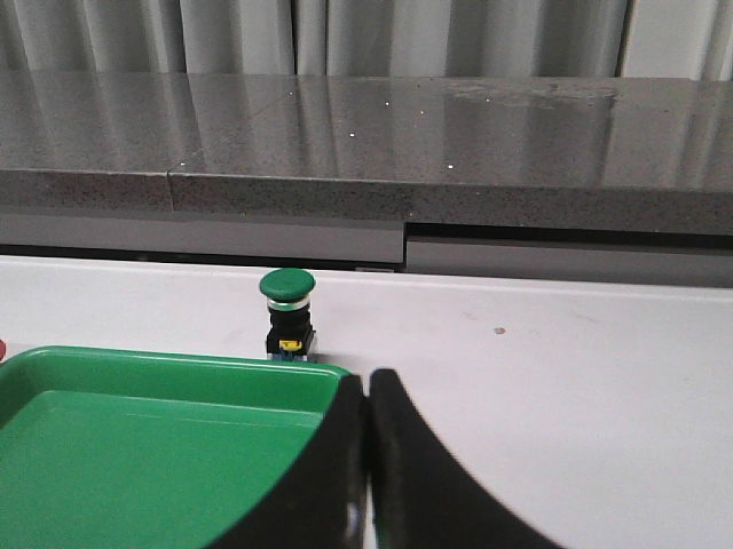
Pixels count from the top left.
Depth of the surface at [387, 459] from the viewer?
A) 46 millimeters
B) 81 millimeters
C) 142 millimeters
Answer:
B
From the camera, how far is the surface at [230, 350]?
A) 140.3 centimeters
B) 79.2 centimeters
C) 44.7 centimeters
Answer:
C
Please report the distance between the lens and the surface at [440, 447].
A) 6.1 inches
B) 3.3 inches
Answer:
B
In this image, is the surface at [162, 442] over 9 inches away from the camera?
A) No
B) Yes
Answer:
B
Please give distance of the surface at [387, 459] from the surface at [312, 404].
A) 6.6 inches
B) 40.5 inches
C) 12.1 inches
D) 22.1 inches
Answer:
C
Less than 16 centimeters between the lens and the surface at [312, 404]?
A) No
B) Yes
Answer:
A
